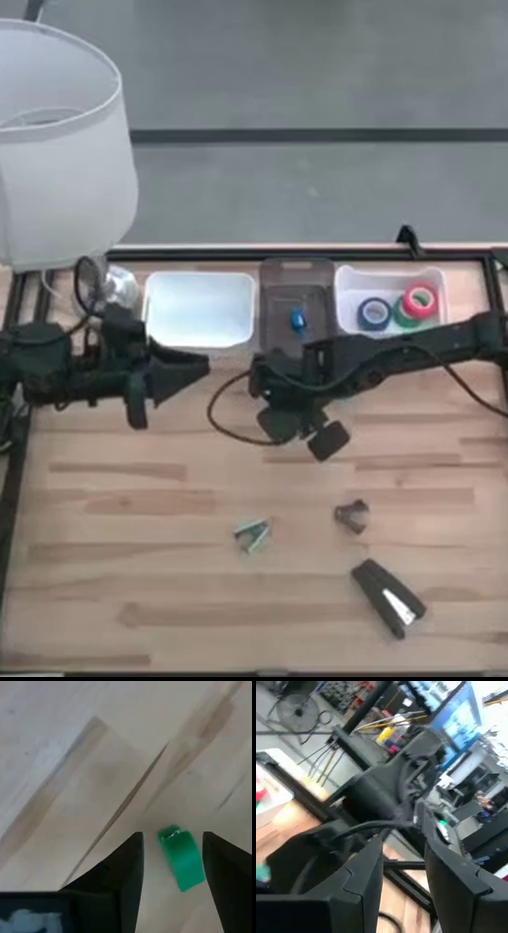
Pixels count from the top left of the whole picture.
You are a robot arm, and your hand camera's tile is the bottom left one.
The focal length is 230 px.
Query: The small green stapler remover @ [180, 859]: offset from the fingertips, in the hand frame in metres? No need to be exact.
Result: 0.00 m to the right / 0.02 m down / 0.02 m forward
